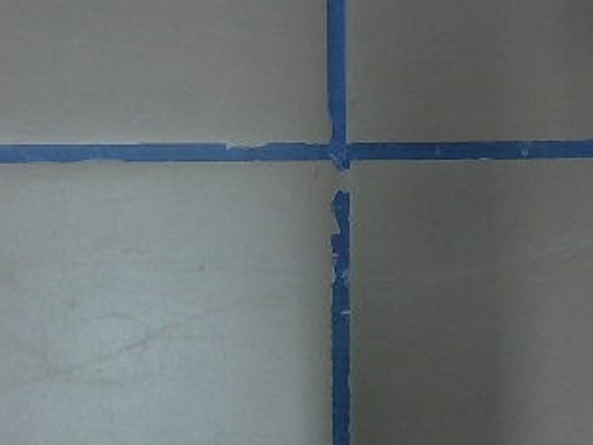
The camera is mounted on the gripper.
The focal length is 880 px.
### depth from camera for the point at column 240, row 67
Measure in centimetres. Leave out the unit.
48.6

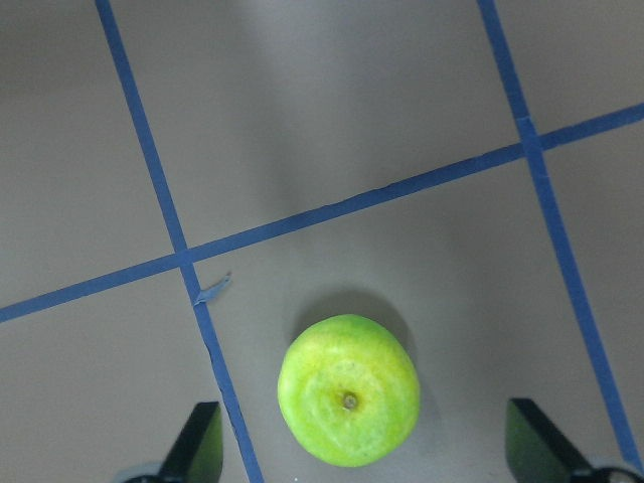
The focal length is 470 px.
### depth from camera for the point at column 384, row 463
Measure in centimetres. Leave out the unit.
30.4

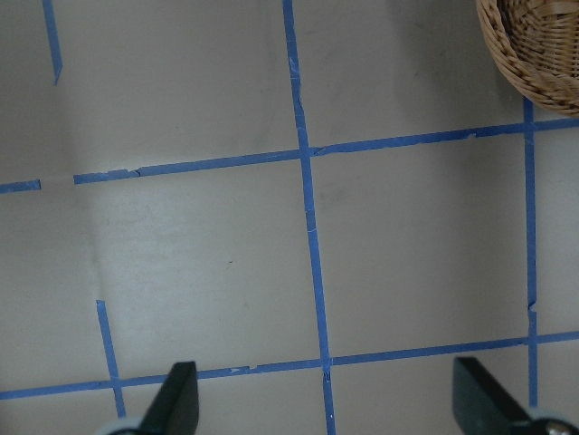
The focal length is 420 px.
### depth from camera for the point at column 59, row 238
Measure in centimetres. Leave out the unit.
46.0

